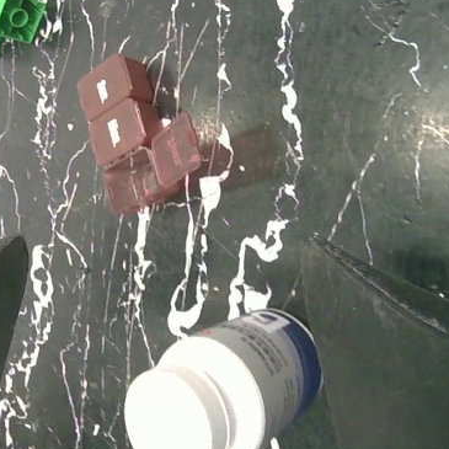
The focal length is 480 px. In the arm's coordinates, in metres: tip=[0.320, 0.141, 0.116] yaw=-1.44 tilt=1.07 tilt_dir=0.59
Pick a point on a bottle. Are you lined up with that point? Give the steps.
Bottle: at (233, 383)
Going straight down, the gripper lands at: (299, 233)
Offset right in the image: about 0.004 m
Offset up in the image: about -0.051 m
Image right, in the arm's axes = (cos(yaw), sin(yaw)) = (cos(-1.44), sin(-1.44)) = (0.130, -0.991)
Image up, in the arm's axes = (-sin(yaw), cos(yaw)) = (0.991, 0.130)
Move = offset right * image right + offset up * image up = 0.004 * (0.130, -0.991) + (-0.051) * (0.991, 0.130) = (-0.050, -0.011) m
New position = tip + move = (0.320, 0.141) + (-0.050, -0.011) = (0.270, 0.130) m
Distance to move = sqrt((-0.050)^2 + (-0.011)^2) = 0.051 m
Lined up (within 0.02 m)? 0.051 >= 0.02, so no
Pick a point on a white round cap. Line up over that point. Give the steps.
White round cap: at (175, 412)
Going straight down, the gripper lands at: (299, 233)
Offset right in the image: about -0.007 m
Offset up in the image: about -0.059 m
Image right, in the arm's axes = (cos(yaw), sin(yaw)) = (cos(-1.44), sin(-1.44)) = (0.130, -0.991)
Image up, in the arm's axes = (-sin(yaw), cos(yaw)) = (0.991, 0.130)
Move = offset right * image right + offset up * image up = -0.007 * (0.130, -0.991) + (-0.059) * (0.991, 0.130) = (-0.059, -0.001) m
New position = tip + move = (0.320, 0.141) + (-0.059, -0.001) = (0.261, 0.140) m
Distance to move = sqrt((-0.059)^2 + (-0.001)^2) = 0.059 m
Already lined up (within 0.02 m)? 0.059 >= 0.02, so no
